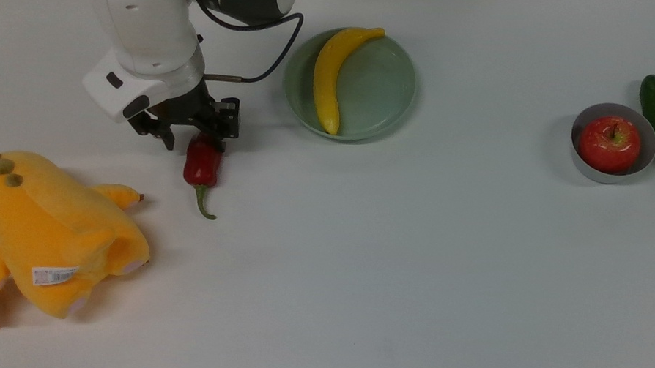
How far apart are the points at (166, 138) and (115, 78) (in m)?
0.18
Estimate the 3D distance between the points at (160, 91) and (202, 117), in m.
0.12
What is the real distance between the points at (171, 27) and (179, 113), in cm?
15.2
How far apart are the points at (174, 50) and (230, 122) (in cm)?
17.1
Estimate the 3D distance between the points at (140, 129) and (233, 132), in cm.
11.9
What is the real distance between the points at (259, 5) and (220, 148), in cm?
29.1
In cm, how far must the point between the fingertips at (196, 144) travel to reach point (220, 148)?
3.8
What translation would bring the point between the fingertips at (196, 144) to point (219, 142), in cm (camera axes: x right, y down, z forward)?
3.9, -0.1, -2.4
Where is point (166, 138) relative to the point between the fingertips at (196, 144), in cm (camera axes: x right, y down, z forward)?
-2.8, -0.5, -3.6
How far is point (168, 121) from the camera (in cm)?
82.7
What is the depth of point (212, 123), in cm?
86.0
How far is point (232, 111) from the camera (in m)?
0.83
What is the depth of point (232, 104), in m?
0.83
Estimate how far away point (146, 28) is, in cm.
63.3
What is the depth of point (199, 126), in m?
0.84
